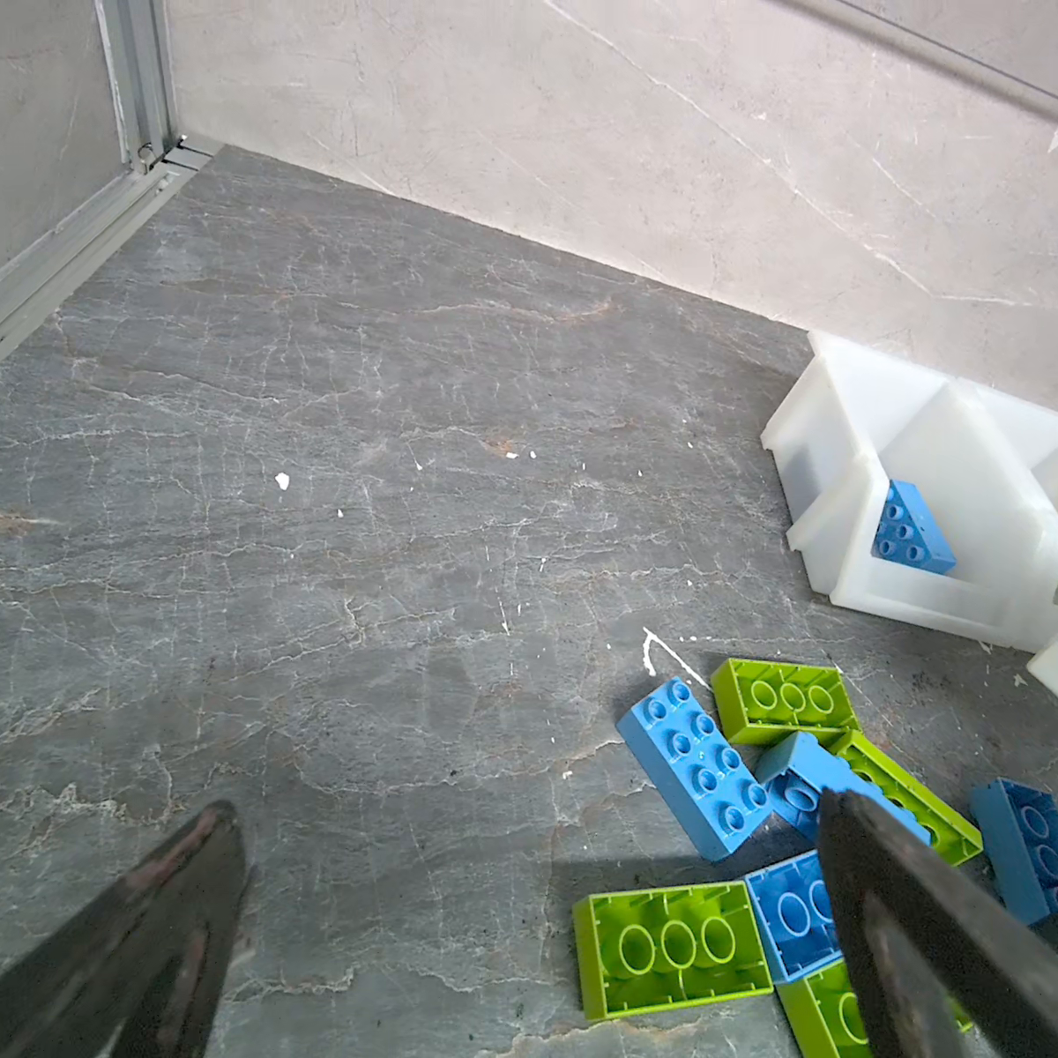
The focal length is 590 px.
In this image, is the blue brick seen at 714,795 narrower than 2 cm? Reply YES or NO. NO.
From where this photo was taken, how far away is the green brick seen at 667,945? Give it in cm. 21.3 cm.
What's the camera's distance to the blue brick seen at 714,795? Give it in cm. 24.6 cm.
